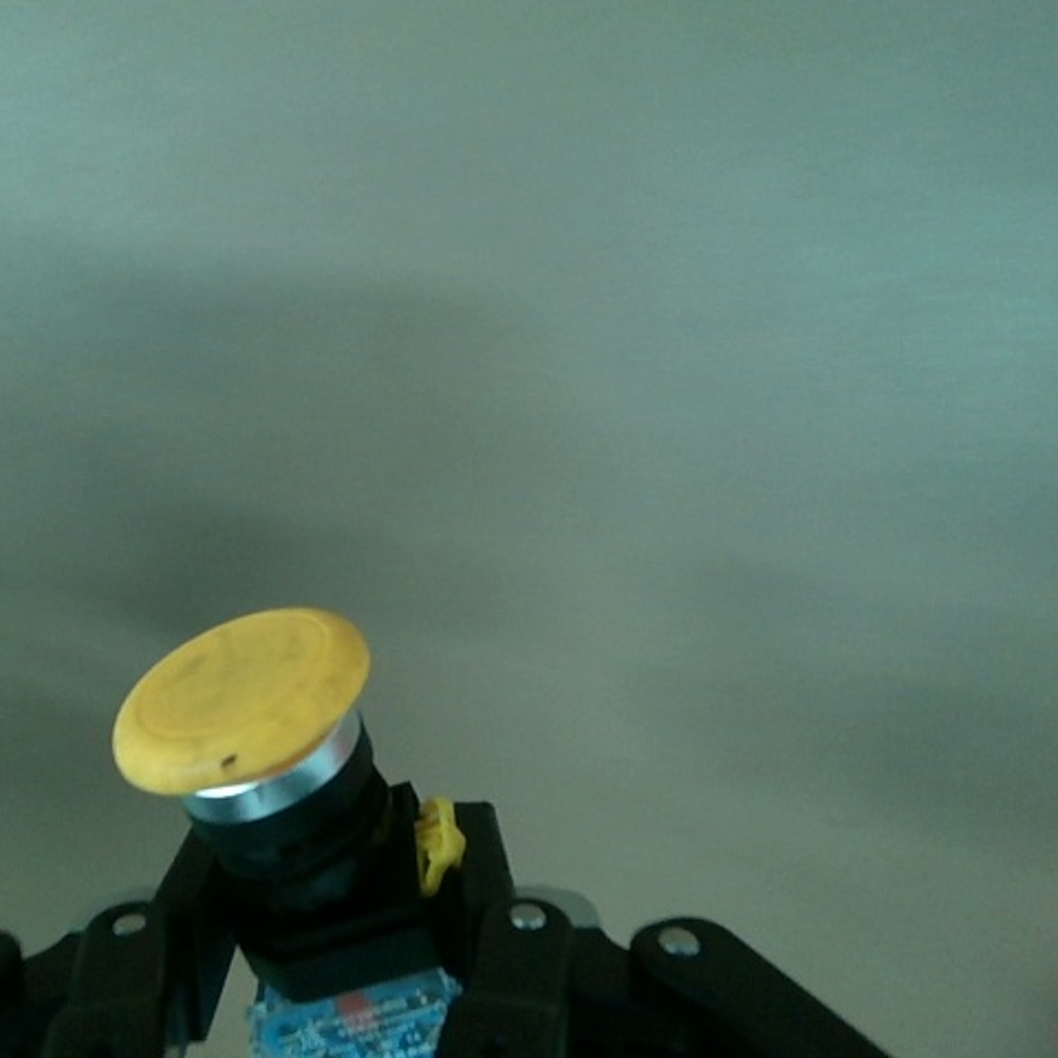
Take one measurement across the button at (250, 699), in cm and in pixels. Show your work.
Real size ≈ 4.1 cm
Endpoints: (114, 754), (370, 651)
Size in pixels = √((370 - 114)² + (754 - 651)²) = 276 px
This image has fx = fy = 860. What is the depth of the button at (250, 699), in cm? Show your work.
Distance = focal length · real size / size in pixels = 860 · 4.1 / 276 = 12.8 cm
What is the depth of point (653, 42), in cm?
25.5
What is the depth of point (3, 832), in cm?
38.6
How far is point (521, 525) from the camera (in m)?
0.30
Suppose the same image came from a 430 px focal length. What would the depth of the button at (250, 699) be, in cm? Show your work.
Distance = focal length · real size / size in pixels = 430 · 4.1 / 276 = 6.4 cm
